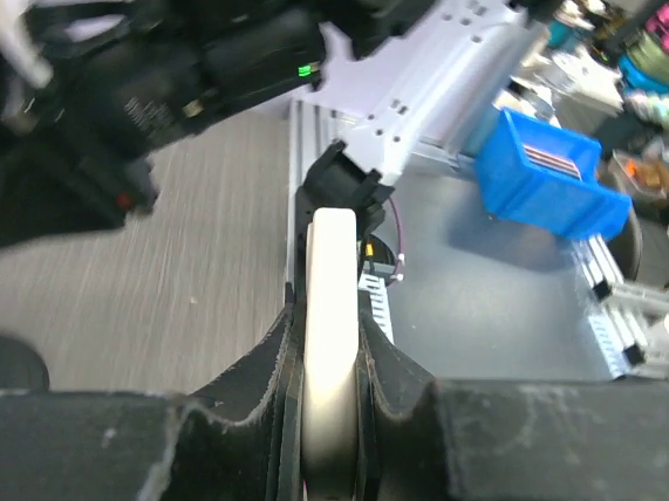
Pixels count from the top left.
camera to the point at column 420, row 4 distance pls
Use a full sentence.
From where the picture was taken, the point at column 420, row 4 is about 22.1 centimeters away.
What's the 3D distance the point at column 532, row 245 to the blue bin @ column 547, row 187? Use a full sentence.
The distance separating the point at column 532, row 245 and the blue bin @ column 547, row 187 is roughly 10.1 centimeters.
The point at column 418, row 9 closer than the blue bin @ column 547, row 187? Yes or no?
Yes.
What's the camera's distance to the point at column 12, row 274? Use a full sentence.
From the lens, the point at column 12, row 274 is about 42.3 centimeters away.
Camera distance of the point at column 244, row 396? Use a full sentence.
By my estimate, the point at column 244, row 396 is 7.6 centimeters from the camera.
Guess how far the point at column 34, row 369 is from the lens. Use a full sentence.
Looking through the camera, the point at column 34, row 369 is about 37.2 centimeters away.
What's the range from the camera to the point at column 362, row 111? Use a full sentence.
The depth of the point at column 362, row 111 is 79.4 centimeters.
